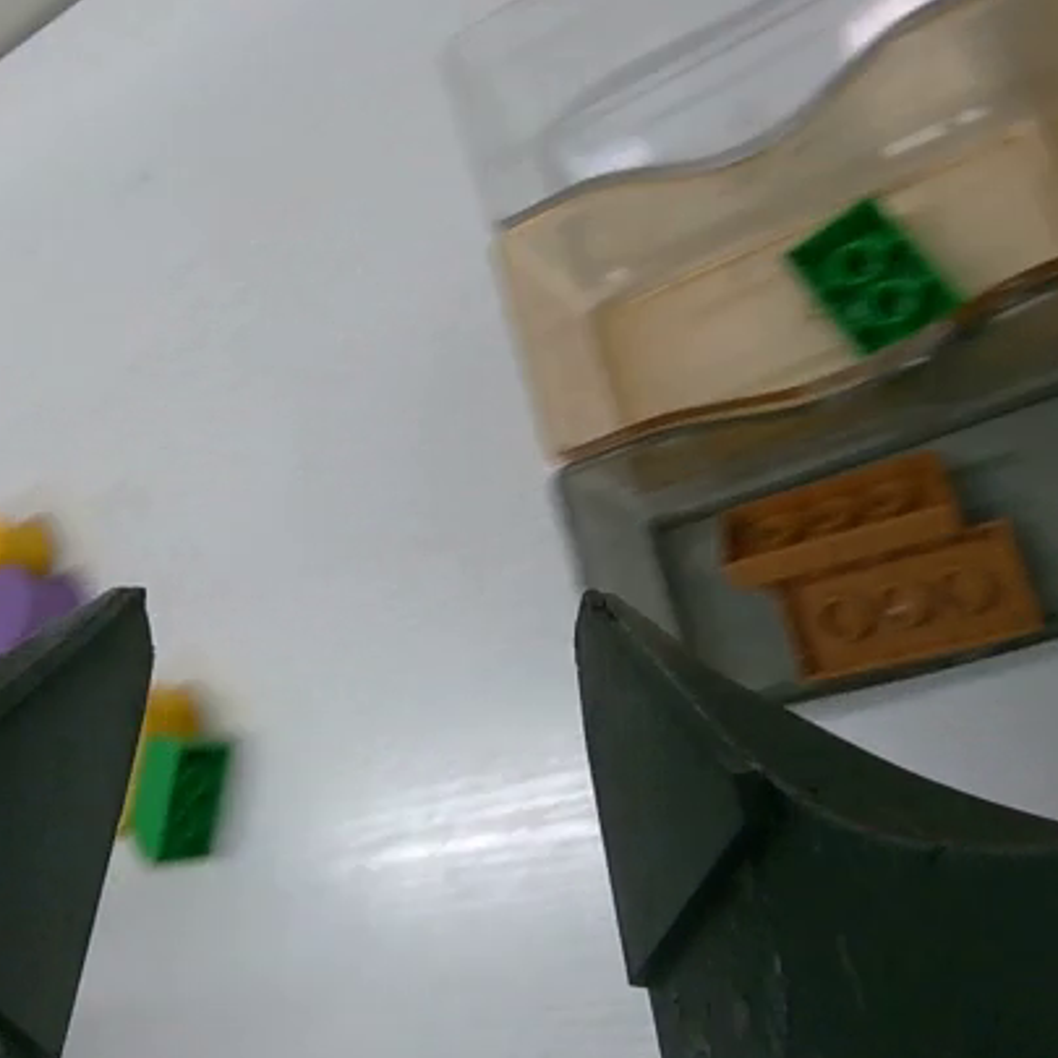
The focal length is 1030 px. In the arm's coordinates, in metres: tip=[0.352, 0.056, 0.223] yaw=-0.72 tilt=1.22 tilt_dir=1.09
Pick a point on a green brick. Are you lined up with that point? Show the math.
Green brick: pixel (865, 270)
Spot straight below the gripper: (740, 704)
Offset right in the picture ≈ 0.053 m
Offset up in the picture ≈ 0.126 m
Picture right, in the arm's axes = (cos(yaw), sin(yaw)) = (cos(-0.72), sin(-0.72)) = (0.752, -0.659)
Picture up, in the arm's axes = (-sin(yaw), cos(yaw)) = (0.659, 0.752)
Move = offset right × picture right + offset up × picture up = 0.053 × (0.752, -0.659) + 0.126 × (0.659, 0.752) = (0.123, 0.060) m
New position = tip + move = (0.352, 0.056) + (0.123, 0.060) = (0.475, 0.116) m
Distance to move = √(0.123² + 0.060²) = 0.137 m
Lined up (within 0.02 m)? 0.137 ≥ 0.02, so no
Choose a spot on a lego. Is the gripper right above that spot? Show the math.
Lego: pixel (889, 505)
Spot straight below the gripper: (740, 704)
Offset right in the picture ≈ 0.050 m
Offset up in the picture ≈ 0.053 m
Picture right, in the arm's axes = (cos(yaw), sin(yaw)) = (cos(-0.72), sin(-0.72)) = (0.752, -0.659)
Picture up, in the arm's axes = (-sin(yaw), cos(yaw)) = (0.659, 0.752)
Move = offset right × picture right + offset up × picture up = 0.050 × (0.752, -0.659) + 0.053 × (0.659, 0.752) = (0.073, 0.007) m
New position = tip + move = (0.352, 0.056) + (0.073, 0.007) = (0.425, 0.063) m
Distance to move = √(0.073² + 0.007²) = 0.073 m
Lined up (within 0.02 m)? 0.073 ≥ 0.02, so no
